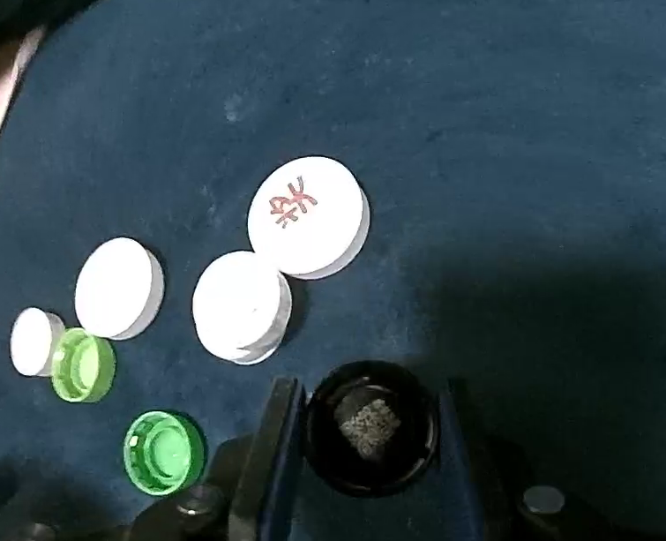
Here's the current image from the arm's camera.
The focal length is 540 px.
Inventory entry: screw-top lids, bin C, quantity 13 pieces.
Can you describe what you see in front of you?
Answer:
Several white caps, two green ones and a round black item between the gripper's jaws are on a dark blue surface.
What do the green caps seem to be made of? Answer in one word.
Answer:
Plastic
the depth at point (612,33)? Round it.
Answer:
6 inches
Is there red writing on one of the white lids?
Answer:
Yes, on the largest one.
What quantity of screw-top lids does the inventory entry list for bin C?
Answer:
The entry lists 13 pieces.
